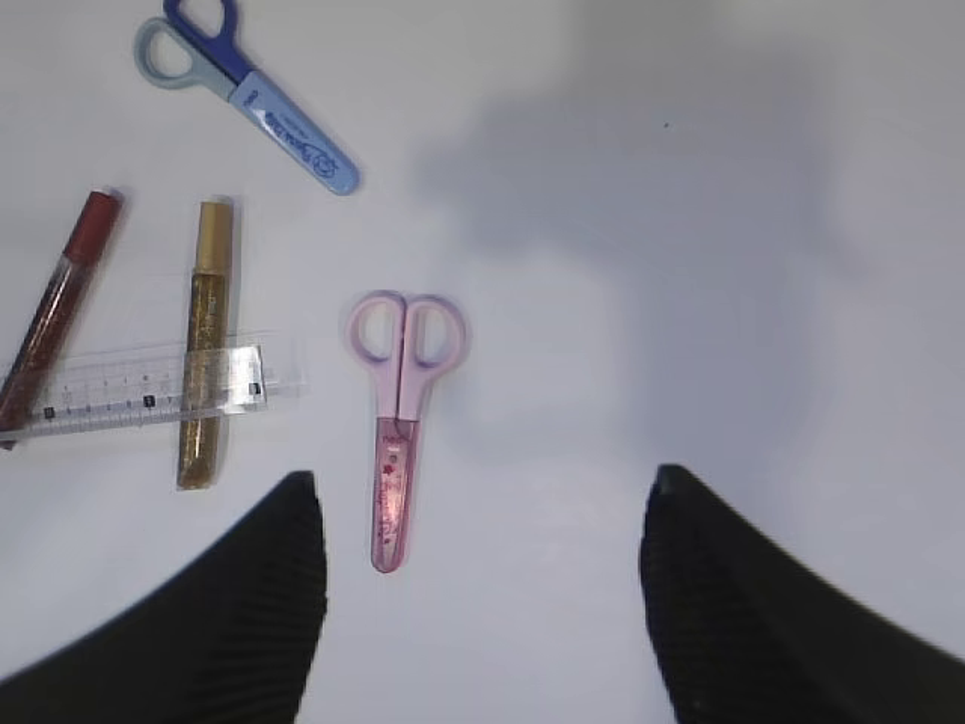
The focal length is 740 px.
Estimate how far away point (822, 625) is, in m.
0.074
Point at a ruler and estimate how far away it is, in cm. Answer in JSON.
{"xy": [131, 388], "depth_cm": 34.2}
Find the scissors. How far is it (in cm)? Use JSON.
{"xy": [219, 68], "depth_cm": 33.3}
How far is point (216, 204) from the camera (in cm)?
33.1
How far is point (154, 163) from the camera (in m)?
0.346
